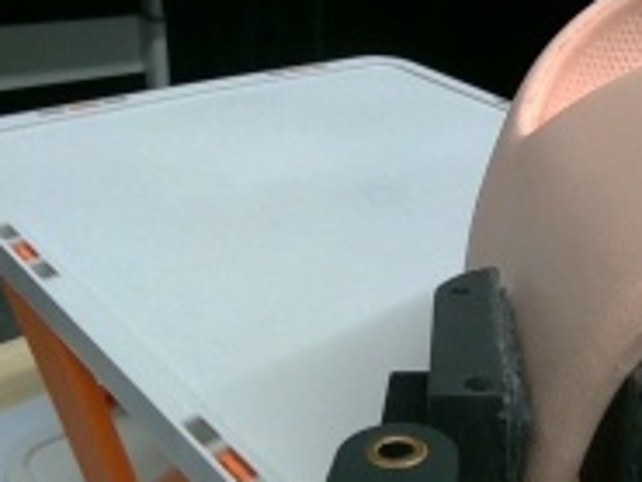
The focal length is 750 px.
**what is the distance from camera to the point at (150, 403) minus the distance to the point at (622, 299)
I need it in m. Just the number.**
0.113

**what is the distance from camera to the point at (230, 1) minus the distance to the point at (244, 327)
I need it in m. Just the number.**
2.312

**what is the distance from camera to the point at (29, 383) minus the distance to the point at (112, 334)
I need it in m. Just the number.**
0.265

**Check whether the distance from the camera to the point at (185, 57) exceeds 4 m. Yes or no?**
no

**what is distance between the point at (29, 383) and the point at (622, 299)
I need it in m. Just the number.**
0.453

**Distance, the point at (230, 1) to the point at (150, 403) (m)? Just the number.**
2.481

